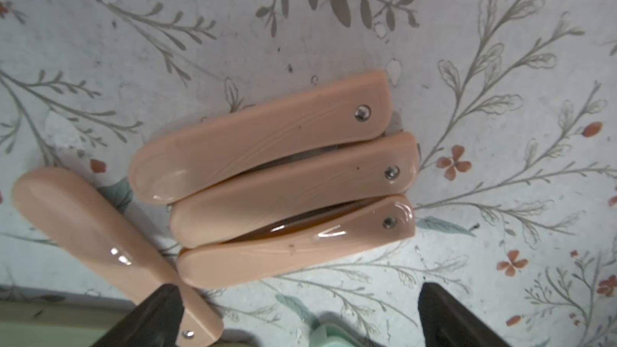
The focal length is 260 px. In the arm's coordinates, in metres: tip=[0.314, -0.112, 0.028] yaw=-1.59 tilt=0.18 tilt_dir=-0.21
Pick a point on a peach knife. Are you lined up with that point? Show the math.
Peach knife: at (57, 200)
Spot straight below the gripper: (305, 268)
Offset right in the image: about -0.092 m
Offset up in the image: about 0.032 m
Image right, in the arm's axes = (cos(yaw), sin(yaw)) = (cos(-1.59), sin(-1.59)) = (-0.019, -1.000)
Image up, in the arm's axes = (-sin(yaw), cos(yaw)) = (1.000, -0.019)
Move = offset right * image right + offset up * image up = -0.092 * (-0.019, -1.000) + 0.032 * (1.000, -0.019) = (0.034, 0.091) m
New position = tip + move = (0.314, -0.112) + (0.034, 0.091) = (0.348, -0.021) m
Length of the move = sqrt(0.034^2 + 0.091^2) = 0.097 m
Lined up (within 0.02 m)? 0.097 >= 0.02, so no
